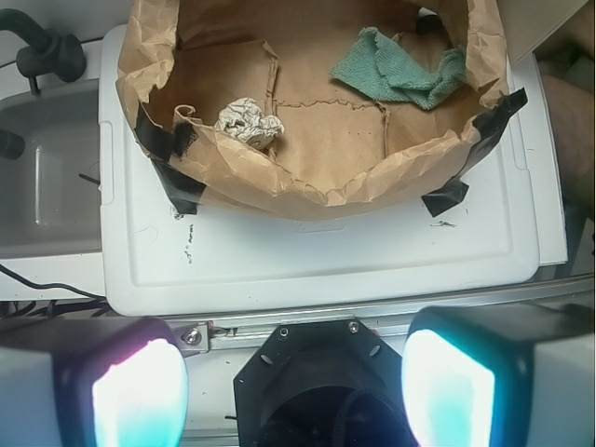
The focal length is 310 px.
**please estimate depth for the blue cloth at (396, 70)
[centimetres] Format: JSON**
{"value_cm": 26.7}

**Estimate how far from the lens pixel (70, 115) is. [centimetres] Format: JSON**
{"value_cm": 32.7}

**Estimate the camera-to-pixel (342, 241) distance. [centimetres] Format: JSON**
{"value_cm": 28.1}

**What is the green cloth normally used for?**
Wiping or cleaning

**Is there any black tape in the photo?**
Yes, there is

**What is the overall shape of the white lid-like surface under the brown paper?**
Rectangle with rounded corners

